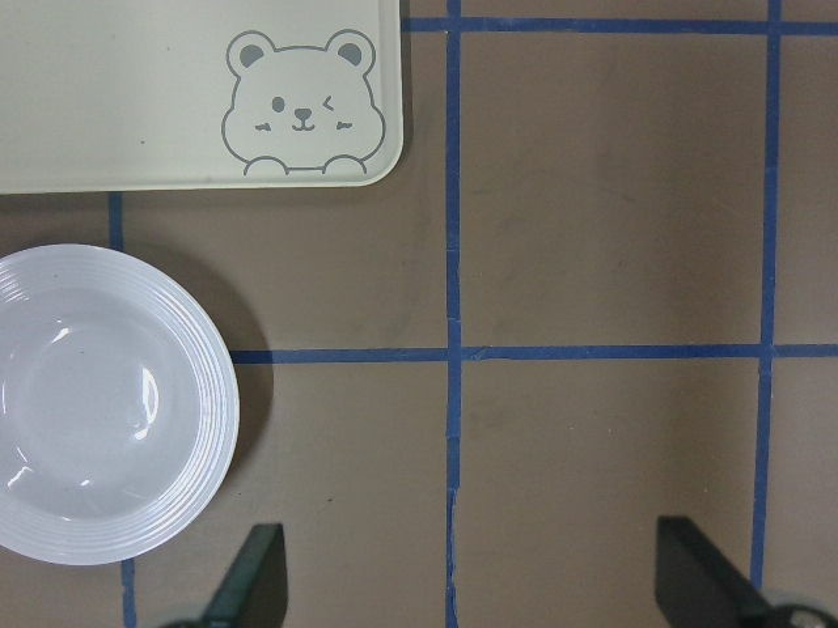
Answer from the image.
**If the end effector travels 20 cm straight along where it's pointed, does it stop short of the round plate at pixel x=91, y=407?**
Yes

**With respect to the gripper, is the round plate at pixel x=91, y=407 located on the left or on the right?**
Left

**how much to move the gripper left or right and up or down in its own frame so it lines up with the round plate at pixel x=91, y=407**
Left: 25.7 cm, then down: 4.3 cm

